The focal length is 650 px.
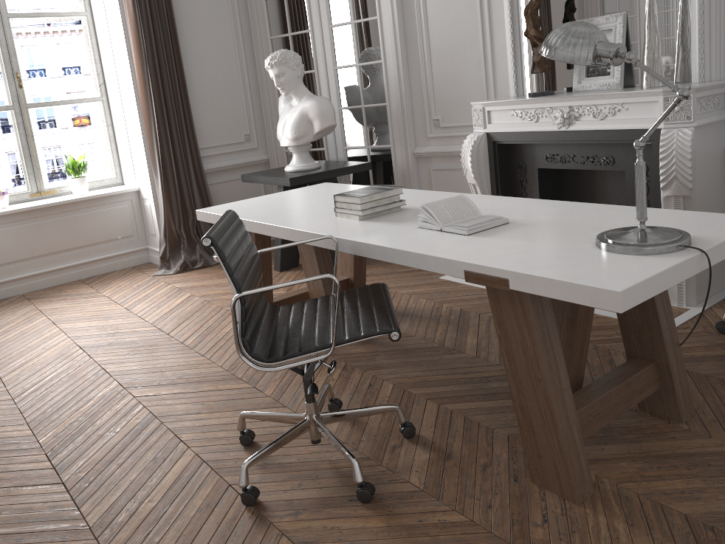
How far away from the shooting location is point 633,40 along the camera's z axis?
3673 millimetres

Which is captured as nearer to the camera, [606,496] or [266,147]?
[606,496]

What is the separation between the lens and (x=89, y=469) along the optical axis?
2.59 metres

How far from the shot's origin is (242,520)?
2.17 m

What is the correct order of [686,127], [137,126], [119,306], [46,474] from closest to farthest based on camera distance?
[46,474]
[686,127]
[119,306]
[137,126]

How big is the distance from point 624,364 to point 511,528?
802 millimetres

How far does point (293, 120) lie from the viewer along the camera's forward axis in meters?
4.81

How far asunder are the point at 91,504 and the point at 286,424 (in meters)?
0.77

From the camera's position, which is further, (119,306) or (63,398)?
(119,306)

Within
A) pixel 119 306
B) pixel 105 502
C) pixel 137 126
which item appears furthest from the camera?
pixel 137 126

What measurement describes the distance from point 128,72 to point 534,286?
450 cm

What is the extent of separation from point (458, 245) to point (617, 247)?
0.53 meters

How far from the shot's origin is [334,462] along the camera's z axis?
2434 millimetres

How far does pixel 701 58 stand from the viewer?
11.1 feet

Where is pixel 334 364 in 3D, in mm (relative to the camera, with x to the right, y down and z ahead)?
(-91, 301, 2176)

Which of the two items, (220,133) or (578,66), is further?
(220,133)

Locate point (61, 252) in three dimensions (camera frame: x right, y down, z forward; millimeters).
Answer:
(-2512, -168, 5459)

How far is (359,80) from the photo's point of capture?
517cm

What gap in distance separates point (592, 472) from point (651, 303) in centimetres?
64

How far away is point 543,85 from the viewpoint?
4.23 meters

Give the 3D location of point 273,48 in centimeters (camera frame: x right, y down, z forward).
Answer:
(-79, -197, 562)

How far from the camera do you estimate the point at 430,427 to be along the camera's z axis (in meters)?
2.59

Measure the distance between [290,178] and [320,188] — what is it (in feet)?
2.43
